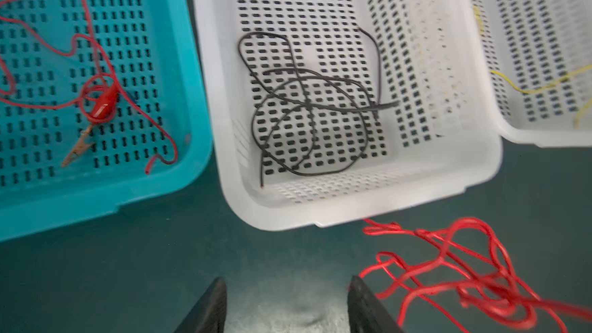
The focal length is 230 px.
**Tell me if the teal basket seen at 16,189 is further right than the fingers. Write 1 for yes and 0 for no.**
0

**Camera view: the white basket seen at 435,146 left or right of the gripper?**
Right

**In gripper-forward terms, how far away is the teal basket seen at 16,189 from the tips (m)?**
0.115m

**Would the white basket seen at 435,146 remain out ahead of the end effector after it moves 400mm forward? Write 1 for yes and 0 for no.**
0

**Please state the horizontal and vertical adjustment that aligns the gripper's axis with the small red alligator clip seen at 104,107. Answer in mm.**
176mm to the left, 33mm up

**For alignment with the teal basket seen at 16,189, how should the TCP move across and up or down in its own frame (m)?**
0.242m to the left, 0.025m down

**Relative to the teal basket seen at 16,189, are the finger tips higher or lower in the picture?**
Lower

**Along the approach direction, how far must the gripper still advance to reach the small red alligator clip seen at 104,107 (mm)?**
162mm

